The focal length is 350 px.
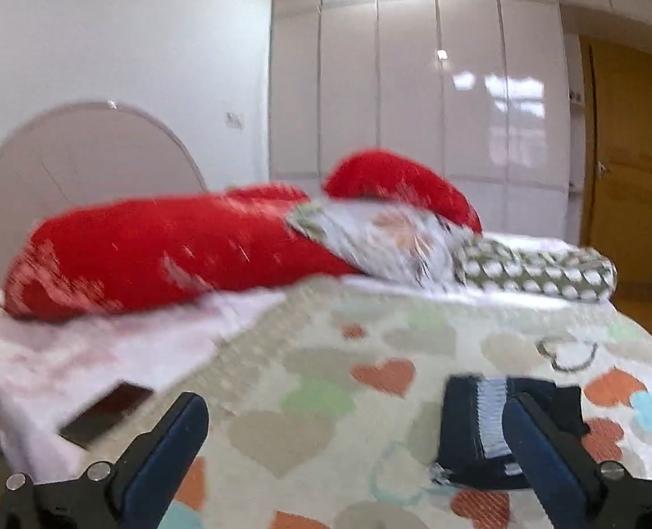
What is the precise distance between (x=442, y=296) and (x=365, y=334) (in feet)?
0.870

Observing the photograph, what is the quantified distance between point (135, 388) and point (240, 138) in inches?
82.87

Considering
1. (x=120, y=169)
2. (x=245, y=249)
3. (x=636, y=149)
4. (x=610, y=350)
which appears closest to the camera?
(x=610, y=350)

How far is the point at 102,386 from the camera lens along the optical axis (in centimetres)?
45.1

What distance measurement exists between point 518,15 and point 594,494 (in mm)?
2603

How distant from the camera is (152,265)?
702 mm

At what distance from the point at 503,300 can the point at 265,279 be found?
55.3 cm

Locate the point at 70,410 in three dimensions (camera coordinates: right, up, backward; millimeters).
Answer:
(-376, -197, -370)

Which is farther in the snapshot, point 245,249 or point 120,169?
point 120,169

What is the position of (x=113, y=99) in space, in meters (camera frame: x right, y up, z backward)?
(-1.024, 0.803, -1.308)

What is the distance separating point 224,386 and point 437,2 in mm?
2524

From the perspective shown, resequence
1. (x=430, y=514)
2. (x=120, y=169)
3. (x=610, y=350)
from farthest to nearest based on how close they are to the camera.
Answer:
(x=120, y=169)
(x=610, y=350)
(x=430, y=514)

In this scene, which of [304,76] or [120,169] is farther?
[304,76]

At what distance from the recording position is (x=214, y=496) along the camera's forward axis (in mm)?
273

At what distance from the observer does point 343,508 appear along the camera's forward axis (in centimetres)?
26.2

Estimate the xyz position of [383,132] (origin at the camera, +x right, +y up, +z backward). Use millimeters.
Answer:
(366, 882, -2190)

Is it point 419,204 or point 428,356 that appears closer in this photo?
point 428,356

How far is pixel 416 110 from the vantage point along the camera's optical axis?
2065 mm

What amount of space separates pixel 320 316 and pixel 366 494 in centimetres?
41.4

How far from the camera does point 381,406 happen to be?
0.411 meters

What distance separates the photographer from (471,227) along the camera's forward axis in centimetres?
110.9

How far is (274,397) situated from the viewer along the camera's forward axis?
43.8cm

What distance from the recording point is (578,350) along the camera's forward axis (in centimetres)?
46.5
